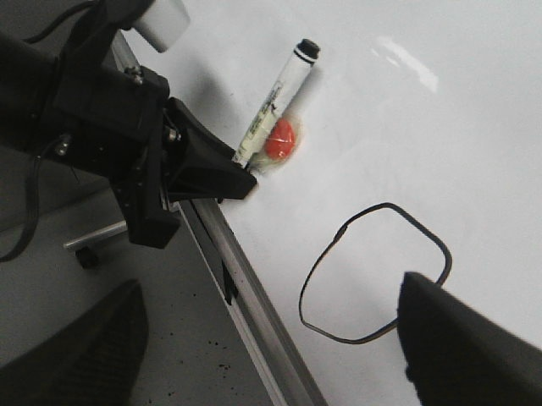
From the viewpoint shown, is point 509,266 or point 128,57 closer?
point 509,266

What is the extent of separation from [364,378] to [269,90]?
200mm

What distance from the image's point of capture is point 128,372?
89mm

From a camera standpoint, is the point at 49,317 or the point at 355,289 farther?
the point at 49,317

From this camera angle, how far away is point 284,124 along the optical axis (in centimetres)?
27.9

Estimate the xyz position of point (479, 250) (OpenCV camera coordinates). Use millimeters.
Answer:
(100, 28, 204)

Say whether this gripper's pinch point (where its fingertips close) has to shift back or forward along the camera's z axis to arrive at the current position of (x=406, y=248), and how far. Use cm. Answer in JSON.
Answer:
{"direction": "forward", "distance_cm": 11.1}

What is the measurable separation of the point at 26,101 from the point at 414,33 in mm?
209

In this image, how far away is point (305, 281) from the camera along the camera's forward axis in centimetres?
27.4

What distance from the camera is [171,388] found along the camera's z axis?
105.1 centimetres

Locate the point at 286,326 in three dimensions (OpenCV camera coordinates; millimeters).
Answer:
(8, 90, 282)

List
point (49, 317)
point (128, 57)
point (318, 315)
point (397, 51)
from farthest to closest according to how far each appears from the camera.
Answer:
point (49, 317)
point (128, 57)
point (318, 315)
point (397, 51)

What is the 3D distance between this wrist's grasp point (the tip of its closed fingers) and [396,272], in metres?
0.13

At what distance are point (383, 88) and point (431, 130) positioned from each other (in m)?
0.04

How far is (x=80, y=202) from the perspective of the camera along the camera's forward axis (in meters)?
1.33

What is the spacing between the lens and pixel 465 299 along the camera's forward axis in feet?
0.68

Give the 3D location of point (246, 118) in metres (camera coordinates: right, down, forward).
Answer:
(-0.022, -0.058, 0.318)

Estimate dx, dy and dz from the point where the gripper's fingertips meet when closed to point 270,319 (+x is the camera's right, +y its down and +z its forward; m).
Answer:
(-0.003, 0.055, 0.172)

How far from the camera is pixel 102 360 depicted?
7.7 cm

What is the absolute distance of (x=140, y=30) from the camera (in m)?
0.21

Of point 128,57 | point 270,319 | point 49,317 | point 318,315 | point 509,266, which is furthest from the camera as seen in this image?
point 49,317

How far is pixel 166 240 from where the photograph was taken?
9.42 inches

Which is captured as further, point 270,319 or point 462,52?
point 270,319

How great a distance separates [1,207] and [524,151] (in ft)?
4.41

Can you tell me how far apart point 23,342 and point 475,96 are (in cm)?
124.2

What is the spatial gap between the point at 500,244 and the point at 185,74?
28.7 cm

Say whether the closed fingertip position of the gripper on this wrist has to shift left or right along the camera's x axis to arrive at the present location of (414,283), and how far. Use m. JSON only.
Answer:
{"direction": "right", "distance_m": 0.035}
